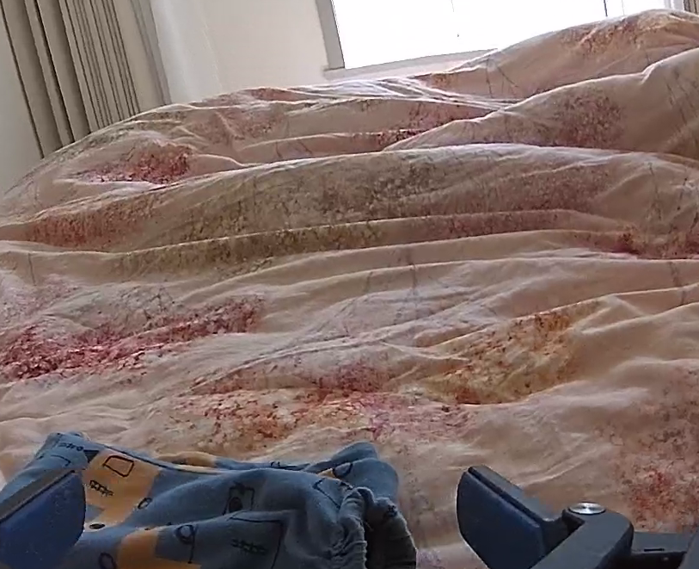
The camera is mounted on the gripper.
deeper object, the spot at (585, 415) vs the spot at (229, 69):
the spot at (229, 69)
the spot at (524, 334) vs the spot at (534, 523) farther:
the spot at (524, 334)
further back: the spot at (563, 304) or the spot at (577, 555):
the spot at (563, 304)
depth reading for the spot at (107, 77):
239 cm
